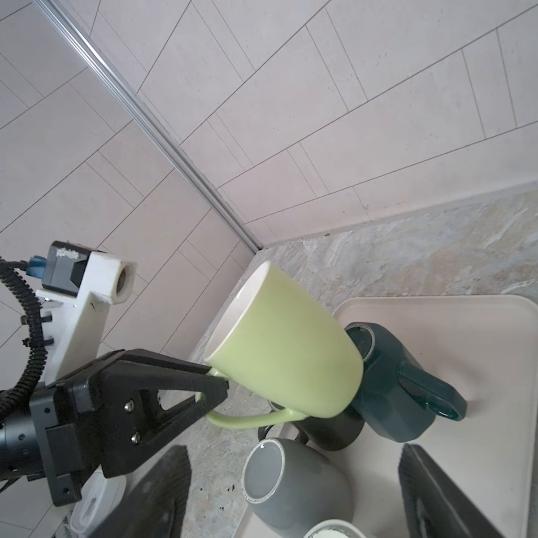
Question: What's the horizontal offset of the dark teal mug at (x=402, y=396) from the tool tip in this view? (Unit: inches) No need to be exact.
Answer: I'd say 4 inches to the right.

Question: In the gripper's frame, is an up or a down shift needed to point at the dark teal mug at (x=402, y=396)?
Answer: The gripper should go down.

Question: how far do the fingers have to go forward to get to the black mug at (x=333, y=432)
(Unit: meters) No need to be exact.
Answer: It's 0.17 meters.

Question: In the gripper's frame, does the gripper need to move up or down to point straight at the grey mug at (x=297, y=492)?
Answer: In the tool frame, the vertical direction toward the grey mug at (x=297, y=492) is down.

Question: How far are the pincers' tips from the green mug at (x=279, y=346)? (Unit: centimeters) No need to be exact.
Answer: 10 centimeters away.

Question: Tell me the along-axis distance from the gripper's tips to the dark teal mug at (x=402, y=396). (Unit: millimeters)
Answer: Something like 149 millimeters.

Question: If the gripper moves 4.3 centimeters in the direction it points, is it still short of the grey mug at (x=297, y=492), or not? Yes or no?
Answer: Yes

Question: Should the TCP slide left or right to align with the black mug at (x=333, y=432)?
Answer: The black mug at (x=333, y=432)? right.

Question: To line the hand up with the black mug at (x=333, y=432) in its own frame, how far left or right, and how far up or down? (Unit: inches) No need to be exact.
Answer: Go 2 inches to the right and 8 inches down.

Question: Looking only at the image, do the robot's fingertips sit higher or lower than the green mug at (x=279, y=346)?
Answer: The robot's fingertips are lower in the image.

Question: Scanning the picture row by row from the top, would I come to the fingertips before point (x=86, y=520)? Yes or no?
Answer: Yes.

